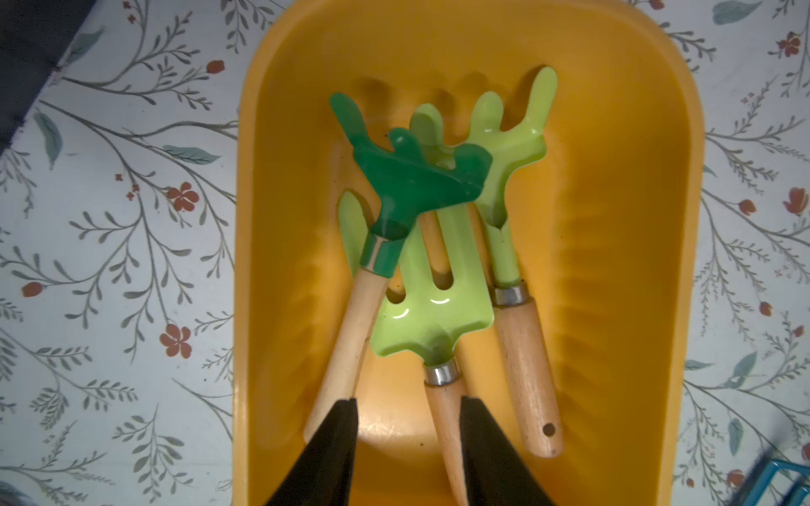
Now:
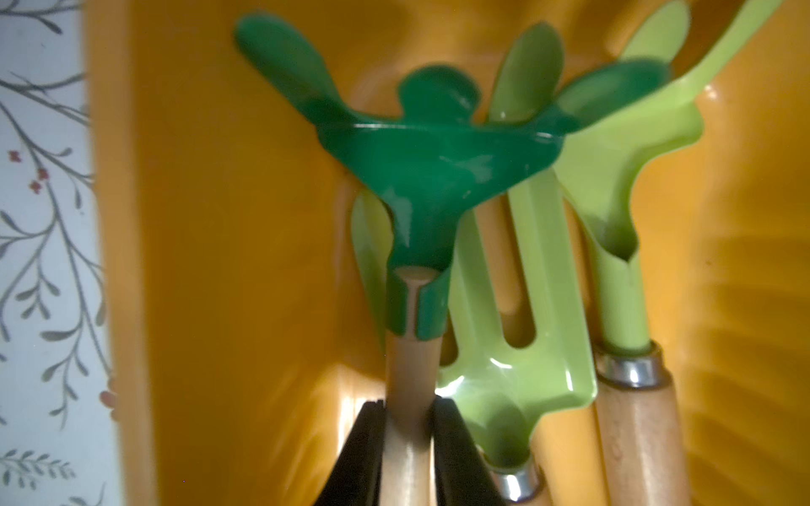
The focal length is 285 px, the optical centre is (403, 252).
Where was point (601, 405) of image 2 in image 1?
[496, 324]
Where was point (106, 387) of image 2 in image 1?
[165, 331]
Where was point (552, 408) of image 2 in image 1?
[467, 330]
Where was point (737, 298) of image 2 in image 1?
[575, 253]
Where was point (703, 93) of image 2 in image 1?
[545, 131]
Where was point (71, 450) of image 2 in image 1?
[136, 379]
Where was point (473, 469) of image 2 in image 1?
on the gripper
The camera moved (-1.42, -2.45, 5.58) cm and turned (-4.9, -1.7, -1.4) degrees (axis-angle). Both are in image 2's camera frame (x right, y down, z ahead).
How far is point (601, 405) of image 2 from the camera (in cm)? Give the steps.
Match in image 1: (496, 324)
Lens distortion: small, but non-square pixels can throw off triangulation
Depth by eye ≈ 9.3 cm
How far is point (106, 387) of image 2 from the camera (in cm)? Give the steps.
Match in image 1: (165, 331)
Lens distortion: small
With the camera's turn undone = (165, 331) rotated by (4.9, 1.7, 1.4) degrees = (182, 298)
Disparity in y = 298 - 387 = -89 px
Pixels from centre = 298 - 252 = 46 px
Depth = (focal length * move down - pixels from centre * move ahead) / disparity = (285 * (-2.45) - 46 * 5.58) / (-89) = (-698.25 - 256.68) / (-89) = -954.93 / (-89) = 10.7 cm
